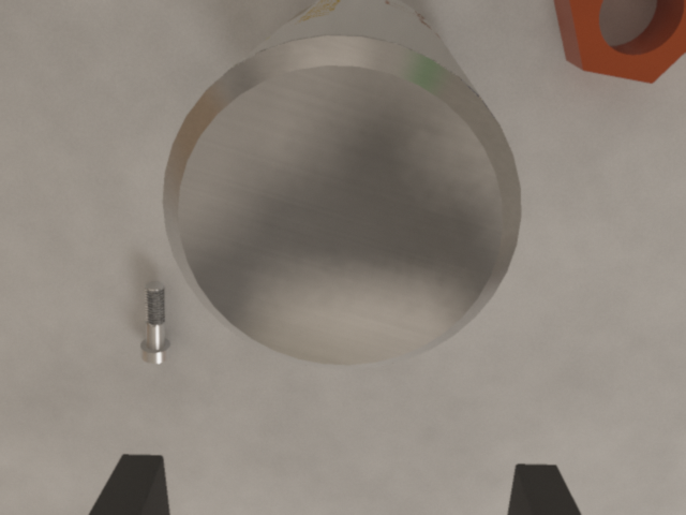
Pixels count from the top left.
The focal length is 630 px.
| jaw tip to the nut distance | 0.157 m. |
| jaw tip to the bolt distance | 0.144 m. |
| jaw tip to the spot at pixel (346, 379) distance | 0.139 m. |
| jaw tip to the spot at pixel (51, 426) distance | 0.213 m. |
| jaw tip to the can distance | 0.071 m. |
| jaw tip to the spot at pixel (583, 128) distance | 0.157 m. |
